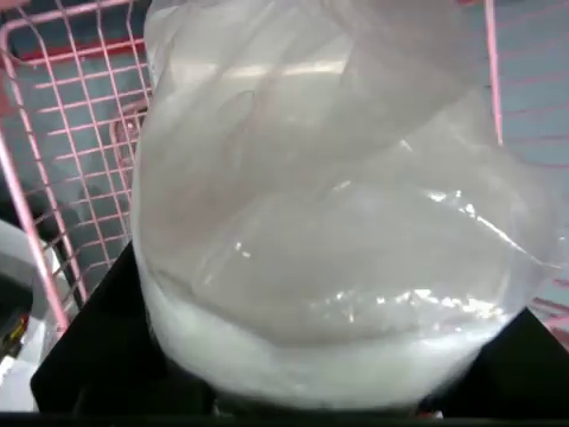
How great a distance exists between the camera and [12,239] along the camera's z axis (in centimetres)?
66.2

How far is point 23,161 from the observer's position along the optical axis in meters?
0.786

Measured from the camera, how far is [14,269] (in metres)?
0.670

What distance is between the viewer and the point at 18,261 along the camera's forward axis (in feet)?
2.195
